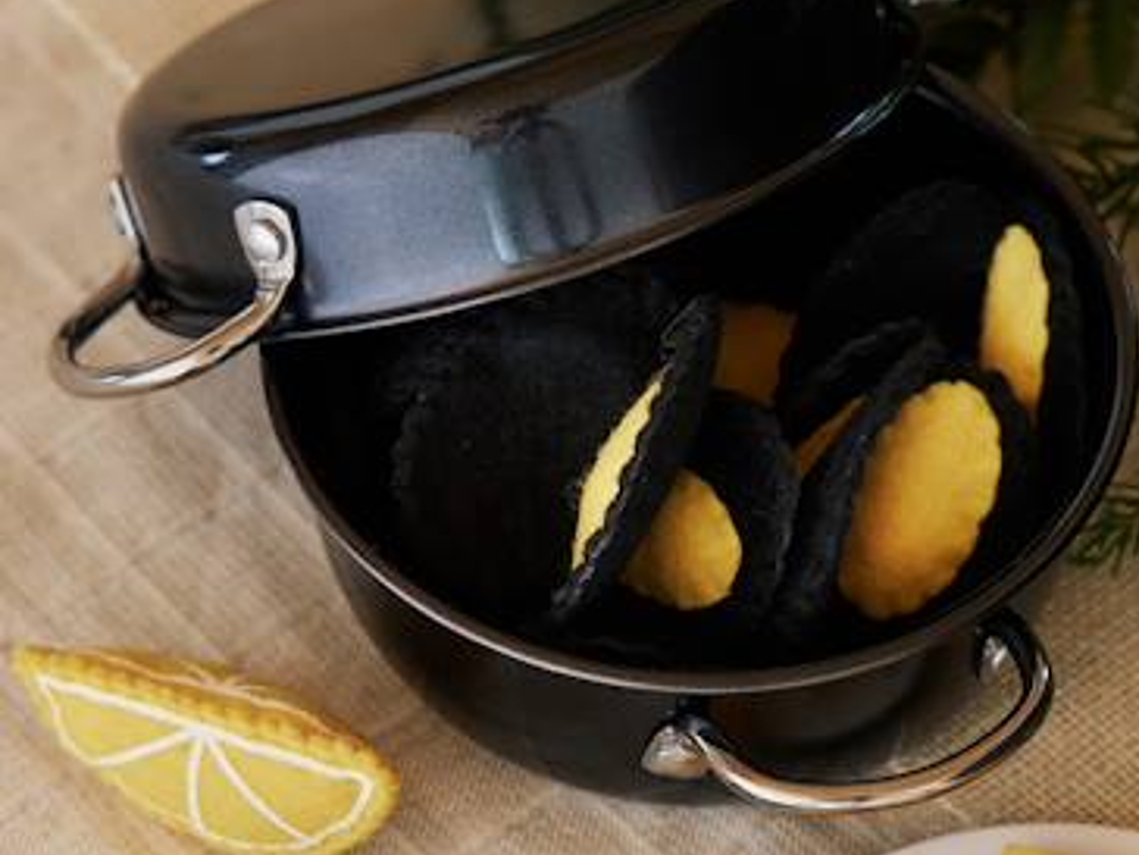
**What's the camera's distance to the pot handle ring @ (871, 793)?**
511 millimetres

**Let me know the depth of the black pot @ (564, 189).**
510 millimetres

**Please tell me the depth of the spot at (599, 98) as seen from the camera.**
507 millimetres

**distance camera the black pot lid @ (514, 95)**
504 millimetres

**Judging from the image, how far is the black pot lid @ (514, 95) from the spot at (912, 440)?**
75 millimetres

**Looking at this photo, what's the depth of the spot at (912, 440)?**
523 millimetres

**What is the direct line distance between the pot handle ring @ (871, 793) and the black pot @ (564, 189)?**
95 millimetres

**the depth at the spot at (705, 812)?**
564 millimetres

